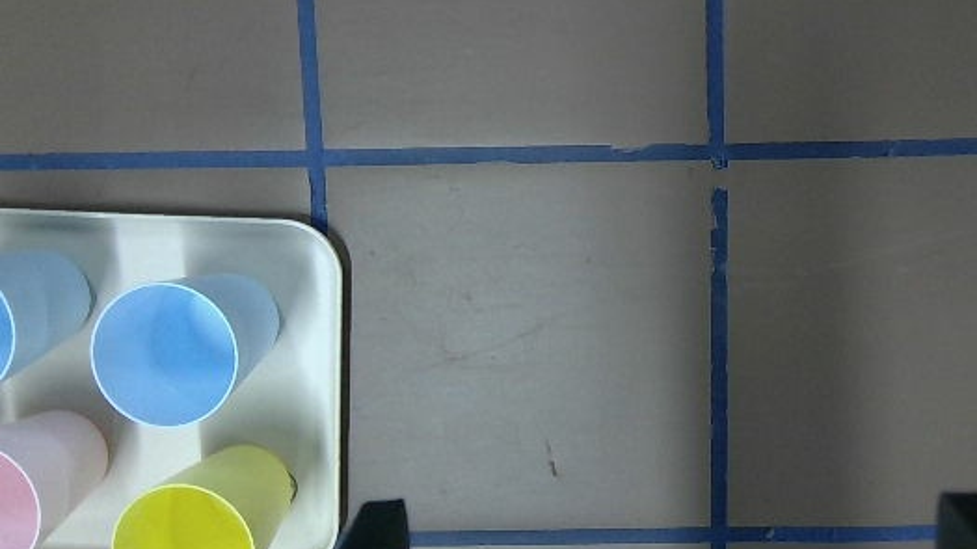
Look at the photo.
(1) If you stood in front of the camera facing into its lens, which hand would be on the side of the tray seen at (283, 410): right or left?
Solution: right
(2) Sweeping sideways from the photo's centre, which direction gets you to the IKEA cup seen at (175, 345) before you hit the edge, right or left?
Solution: left
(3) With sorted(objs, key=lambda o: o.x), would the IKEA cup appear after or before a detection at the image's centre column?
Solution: before
